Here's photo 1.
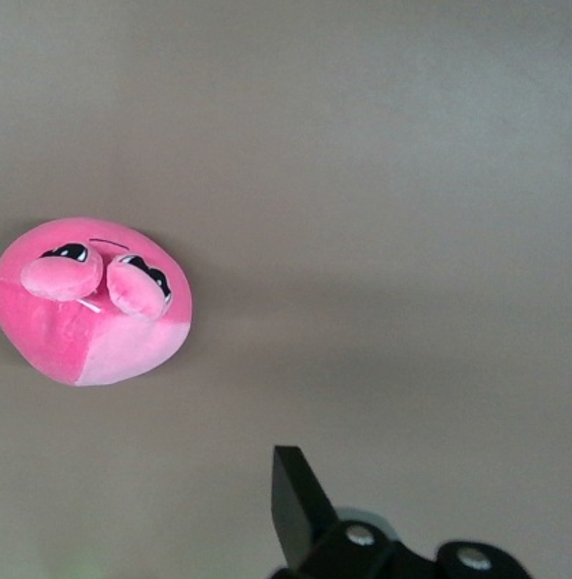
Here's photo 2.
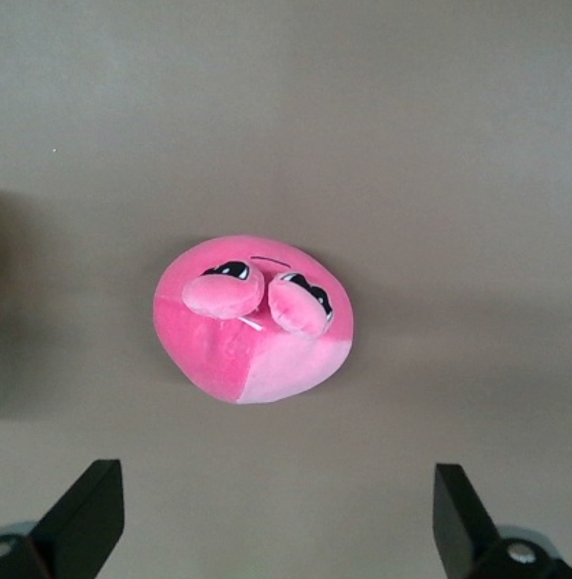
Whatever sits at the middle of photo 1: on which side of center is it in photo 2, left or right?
right
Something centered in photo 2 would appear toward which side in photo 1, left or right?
left
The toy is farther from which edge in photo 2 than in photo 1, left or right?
left
